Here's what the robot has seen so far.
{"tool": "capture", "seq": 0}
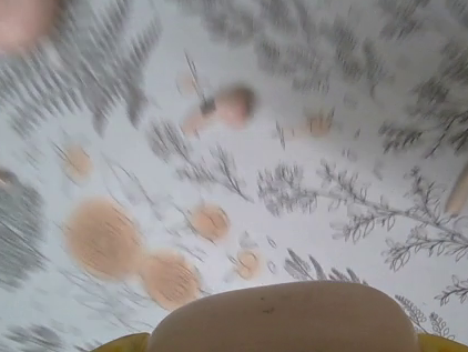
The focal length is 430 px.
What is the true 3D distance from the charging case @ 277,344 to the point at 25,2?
19.2 cm
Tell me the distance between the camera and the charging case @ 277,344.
7.3 cm
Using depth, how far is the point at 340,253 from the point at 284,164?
5.0 cm
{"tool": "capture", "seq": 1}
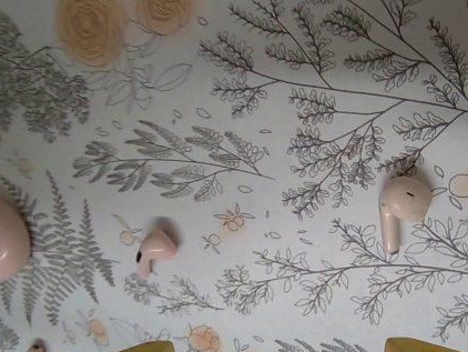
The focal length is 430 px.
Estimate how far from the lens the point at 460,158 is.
14.6 cm
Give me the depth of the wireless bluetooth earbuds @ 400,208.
14.7 cm
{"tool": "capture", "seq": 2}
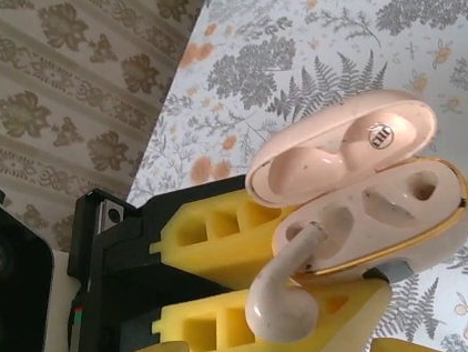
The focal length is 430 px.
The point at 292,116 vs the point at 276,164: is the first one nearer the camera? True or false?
false
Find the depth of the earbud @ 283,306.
10.4 cm
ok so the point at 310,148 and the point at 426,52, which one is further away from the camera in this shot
the point at 426,52
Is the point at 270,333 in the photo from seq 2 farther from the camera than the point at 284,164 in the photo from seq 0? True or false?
false
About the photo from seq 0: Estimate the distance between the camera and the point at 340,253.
19.9 cm
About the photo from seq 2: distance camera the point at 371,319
11.6 cm
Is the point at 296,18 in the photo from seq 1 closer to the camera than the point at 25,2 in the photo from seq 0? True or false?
true
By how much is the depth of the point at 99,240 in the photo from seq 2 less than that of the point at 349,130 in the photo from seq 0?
3.8 cm
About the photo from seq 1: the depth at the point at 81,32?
20.9 cm
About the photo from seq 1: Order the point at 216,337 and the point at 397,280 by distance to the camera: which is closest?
the point at 397,280
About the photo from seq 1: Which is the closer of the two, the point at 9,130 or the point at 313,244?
the point at 313,244
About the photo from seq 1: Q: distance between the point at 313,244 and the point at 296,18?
9.0 cm
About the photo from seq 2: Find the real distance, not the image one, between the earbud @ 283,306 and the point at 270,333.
0.8 cm
